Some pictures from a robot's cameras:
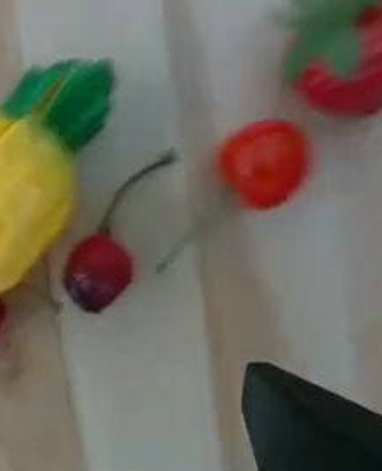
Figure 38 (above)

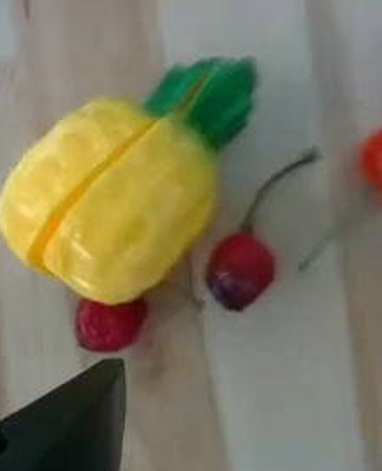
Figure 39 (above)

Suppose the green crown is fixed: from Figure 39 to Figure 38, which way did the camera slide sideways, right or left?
right
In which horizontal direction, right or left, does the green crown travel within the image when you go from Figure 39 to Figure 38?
left
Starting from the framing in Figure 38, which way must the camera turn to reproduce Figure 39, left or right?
left
